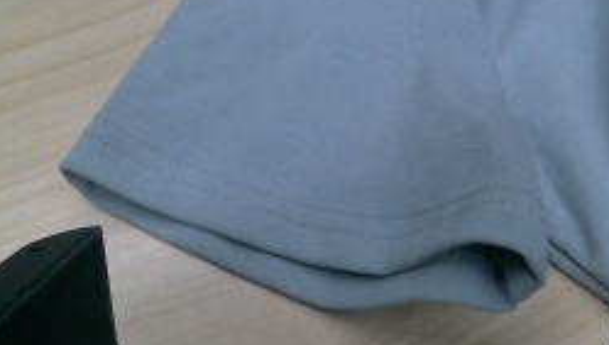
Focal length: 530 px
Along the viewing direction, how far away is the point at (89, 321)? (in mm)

80 mm

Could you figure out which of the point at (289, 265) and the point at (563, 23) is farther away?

the point at (563, 23)

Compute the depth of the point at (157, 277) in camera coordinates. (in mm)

150 mm

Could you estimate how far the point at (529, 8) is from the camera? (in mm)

182 mm

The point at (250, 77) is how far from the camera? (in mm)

178 mm

